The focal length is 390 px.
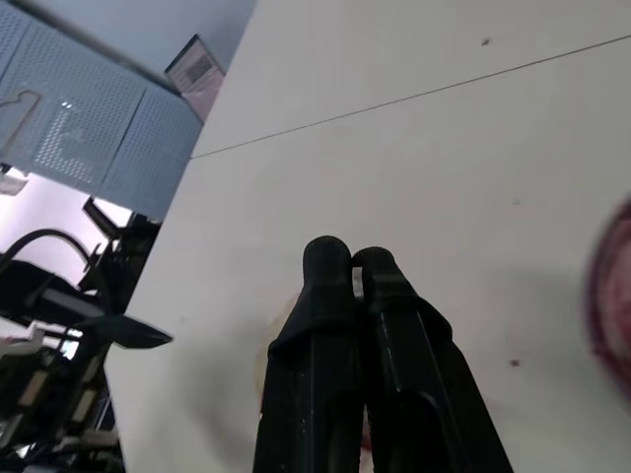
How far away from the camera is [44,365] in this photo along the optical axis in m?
0.218

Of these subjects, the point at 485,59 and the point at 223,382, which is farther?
the point at 223,382

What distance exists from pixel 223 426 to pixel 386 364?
0.271m

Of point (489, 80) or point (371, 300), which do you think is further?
point (489, 80)

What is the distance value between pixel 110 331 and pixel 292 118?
268mm

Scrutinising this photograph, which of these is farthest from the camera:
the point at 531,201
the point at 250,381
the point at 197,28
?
the point at 197,28

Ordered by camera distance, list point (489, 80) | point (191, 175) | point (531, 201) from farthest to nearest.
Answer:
point (191, 175) → point (489, 80) → point (531, 201)

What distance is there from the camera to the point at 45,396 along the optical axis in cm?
21.4

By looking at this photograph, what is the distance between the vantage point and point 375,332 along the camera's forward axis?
0.220 ft

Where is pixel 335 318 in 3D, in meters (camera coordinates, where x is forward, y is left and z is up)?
(0.064, -0.004, -0.014)

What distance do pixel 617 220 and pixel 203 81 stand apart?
1049mm

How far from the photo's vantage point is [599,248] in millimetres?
138

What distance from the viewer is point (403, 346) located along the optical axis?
0.062 metres

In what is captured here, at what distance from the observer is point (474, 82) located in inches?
8.69

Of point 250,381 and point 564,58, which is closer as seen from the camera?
point 564,58

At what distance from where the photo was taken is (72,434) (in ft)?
0.733

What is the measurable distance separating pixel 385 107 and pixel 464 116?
7.5 cm

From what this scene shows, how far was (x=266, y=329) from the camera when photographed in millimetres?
292

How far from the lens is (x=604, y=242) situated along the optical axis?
0.450ft

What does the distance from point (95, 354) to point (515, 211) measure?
24.9cm

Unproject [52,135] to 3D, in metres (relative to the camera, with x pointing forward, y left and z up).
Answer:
(1.278, 0.862, 0.336)

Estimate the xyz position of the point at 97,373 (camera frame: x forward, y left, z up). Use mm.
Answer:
(240, 134, -86)
